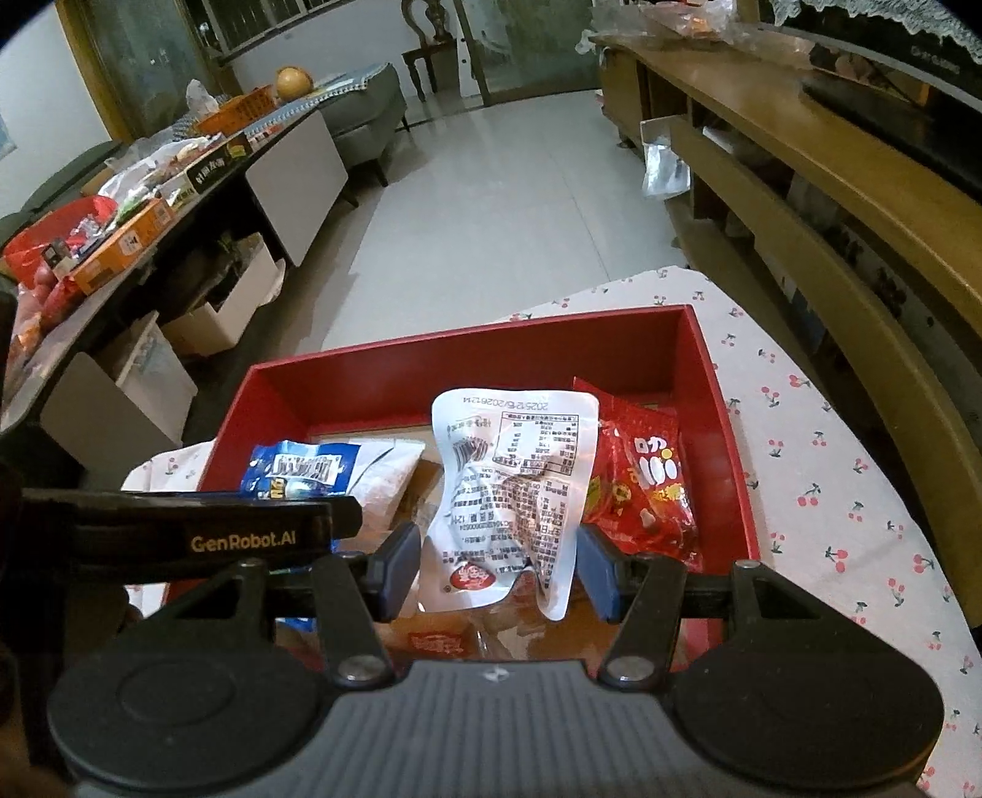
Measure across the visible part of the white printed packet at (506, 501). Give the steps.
Real size ≈ 4.6 cm
Edge pixels: (443, 497), (583, 507)
Apparent size = √((583 - 443)² + (507 - 497)²) = 140 px
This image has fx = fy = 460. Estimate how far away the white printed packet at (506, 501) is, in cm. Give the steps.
Distance from the camera = focal length × real size / apparent size = 460 × 4.6 / 140 = 15.1 cm
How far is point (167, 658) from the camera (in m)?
0.047
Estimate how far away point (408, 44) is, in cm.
242.6
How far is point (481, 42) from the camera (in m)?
1.849
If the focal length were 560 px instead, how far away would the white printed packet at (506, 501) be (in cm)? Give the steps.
Distance from the camera = focal length × real size / apparent size = 560 × 4.6 / 140 = 18.4 cm
